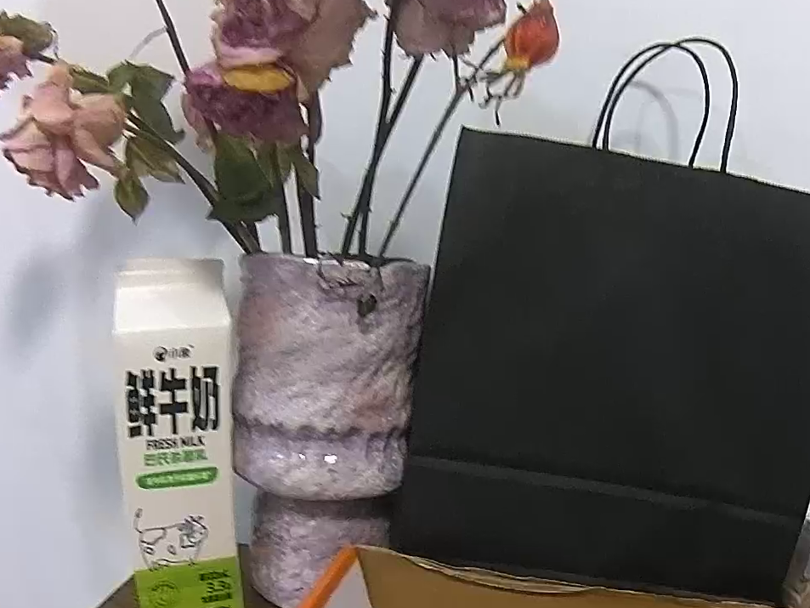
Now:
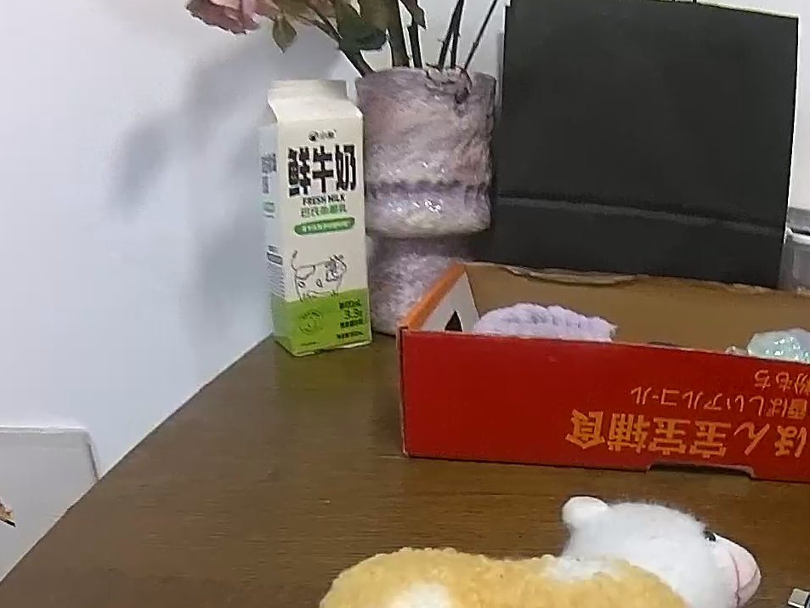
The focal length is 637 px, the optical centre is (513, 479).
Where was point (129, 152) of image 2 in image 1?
[22, 289]
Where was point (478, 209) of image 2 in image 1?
[386, 464]
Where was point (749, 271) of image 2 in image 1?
[745, 572]
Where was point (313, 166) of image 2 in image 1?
[160, 396]
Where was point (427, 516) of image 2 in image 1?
out of view
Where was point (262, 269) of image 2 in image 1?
hidden
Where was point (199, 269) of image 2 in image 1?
[87, 447]
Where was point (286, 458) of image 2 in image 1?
out of view
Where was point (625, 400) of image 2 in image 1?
out of view
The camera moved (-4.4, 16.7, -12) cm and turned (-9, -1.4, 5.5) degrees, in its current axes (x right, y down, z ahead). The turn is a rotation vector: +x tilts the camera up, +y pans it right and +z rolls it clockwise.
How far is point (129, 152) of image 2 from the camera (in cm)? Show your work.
Same point in image 1: (22, 289)
Lens distortion: too large to triangulate
Estimated depth ≈ 56.4 cm
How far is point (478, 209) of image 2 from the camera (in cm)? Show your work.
Same point in image 1: (386, 464)
Lens distortion: too large to triangulate
Estimated depth ≈ 50.6 cm
